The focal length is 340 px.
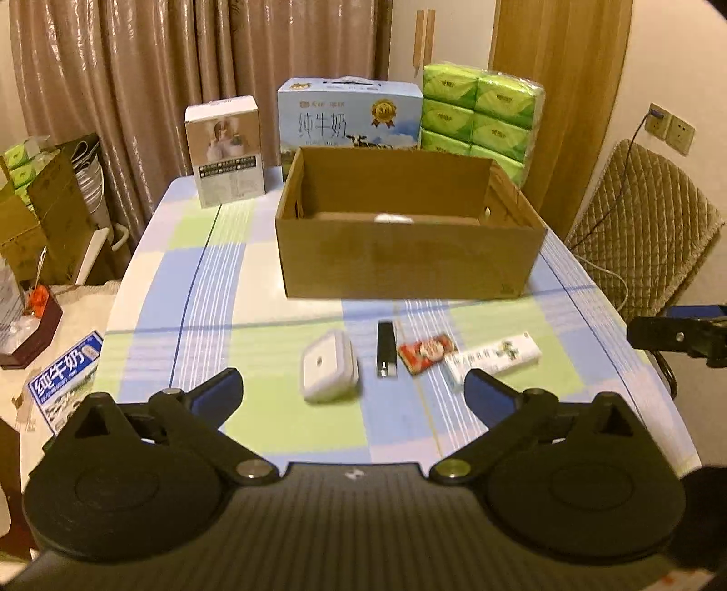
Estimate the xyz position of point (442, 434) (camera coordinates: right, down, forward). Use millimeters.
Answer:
(93, 154, 326)

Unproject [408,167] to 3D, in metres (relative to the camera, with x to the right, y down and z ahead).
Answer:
(0.090, -0.202, 0.537)

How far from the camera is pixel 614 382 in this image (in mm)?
359

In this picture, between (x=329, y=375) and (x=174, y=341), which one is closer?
(x=329, y=375)

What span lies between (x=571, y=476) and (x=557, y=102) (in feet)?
3.246

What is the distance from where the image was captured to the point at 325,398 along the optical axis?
1.107 feet

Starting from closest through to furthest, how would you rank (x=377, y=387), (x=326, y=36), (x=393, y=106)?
(x=377, y=387), (x=393, y=106), (x=326, y=36)

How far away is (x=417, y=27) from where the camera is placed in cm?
86.7

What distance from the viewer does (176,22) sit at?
3.059 feet

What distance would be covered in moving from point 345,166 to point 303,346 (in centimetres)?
30.4

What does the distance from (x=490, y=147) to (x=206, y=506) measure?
0.781 metres

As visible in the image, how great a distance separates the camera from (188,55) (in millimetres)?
1027

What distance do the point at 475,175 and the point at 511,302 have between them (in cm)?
23.1

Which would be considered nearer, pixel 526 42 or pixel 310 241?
pixel 310 241

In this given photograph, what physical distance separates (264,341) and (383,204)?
0.327 m

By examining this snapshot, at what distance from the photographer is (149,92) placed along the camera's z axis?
1.123 metres

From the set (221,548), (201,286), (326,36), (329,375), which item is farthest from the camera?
(326,36)

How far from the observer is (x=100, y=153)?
1.135 metres

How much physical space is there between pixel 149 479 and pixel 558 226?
4.208 ft

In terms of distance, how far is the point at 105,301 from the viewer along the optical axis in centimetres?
77.1

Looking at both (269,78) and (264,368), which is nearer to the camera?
(264,368)

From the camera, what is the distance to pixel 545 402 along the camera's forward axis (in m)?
0.082

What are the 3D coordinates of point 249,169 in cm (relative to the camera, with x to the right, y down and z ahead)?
(-19.9, -22.5, 59.4)
